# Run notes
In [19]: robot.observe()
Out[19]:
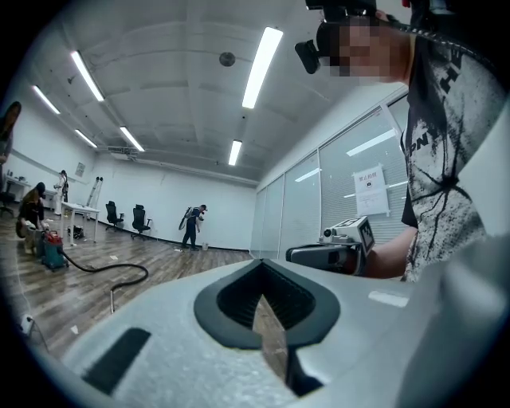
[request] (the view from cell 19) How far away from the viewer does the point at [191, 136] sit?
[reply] About 3.49 m
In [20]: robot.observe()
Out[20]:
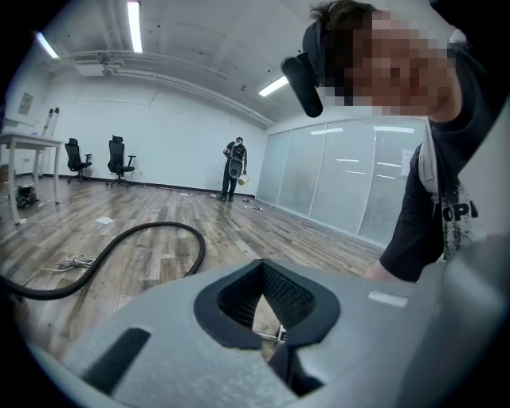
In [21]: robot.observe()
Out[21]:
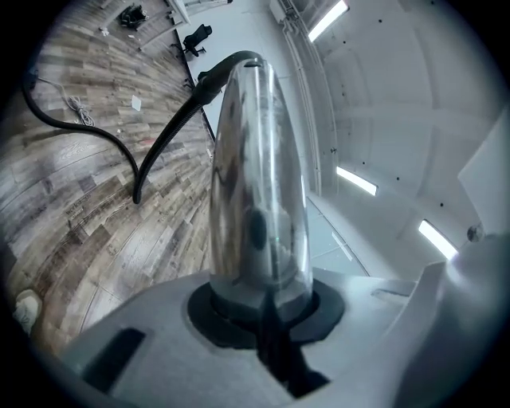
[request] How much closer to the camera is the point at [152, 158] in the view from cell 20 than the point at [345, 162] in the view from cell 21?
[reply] 0.70 m
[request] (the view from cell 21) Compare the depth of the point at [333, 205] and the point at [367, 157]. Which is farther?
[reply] The point at [333, 205]
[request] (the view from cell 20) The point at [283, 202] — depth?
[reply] About 3.31 m
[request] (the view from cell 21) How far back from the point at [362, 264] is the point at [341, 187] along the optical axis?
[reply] About 1.83 m
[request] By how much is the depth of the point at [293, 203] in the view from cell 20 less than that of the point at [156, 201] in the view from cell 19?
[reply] 0.63 m
